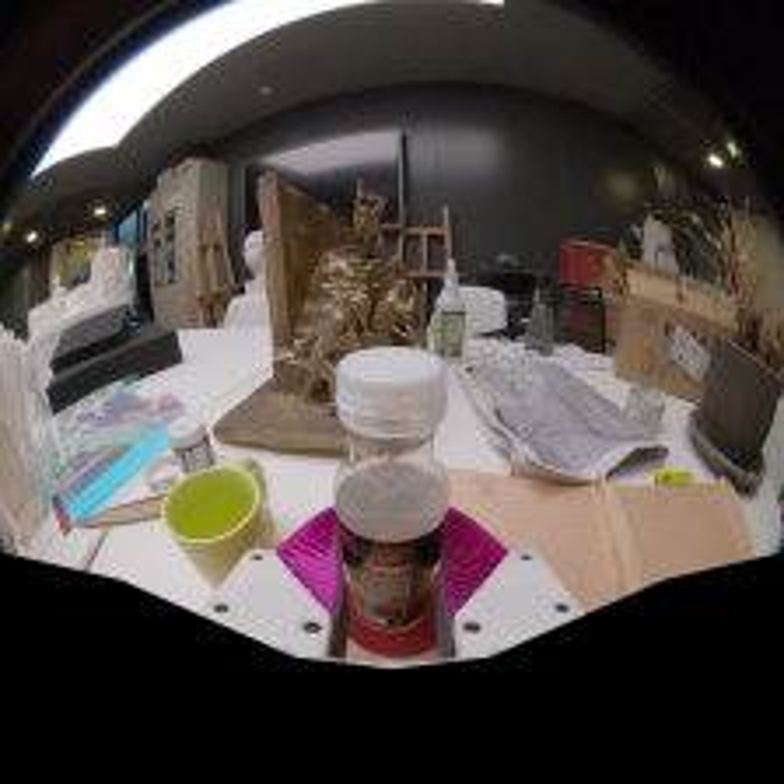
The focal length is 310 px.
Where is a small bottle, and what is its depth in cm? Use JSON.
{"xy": [390, 488], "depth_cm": 10.5}
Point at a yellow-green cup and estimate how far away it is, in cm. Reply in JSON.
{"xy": [215, 516], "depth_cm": 20.6}
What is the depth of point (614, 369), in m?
0.622
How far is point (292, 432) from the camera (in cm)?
35.9
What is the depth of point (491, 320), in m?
1.486
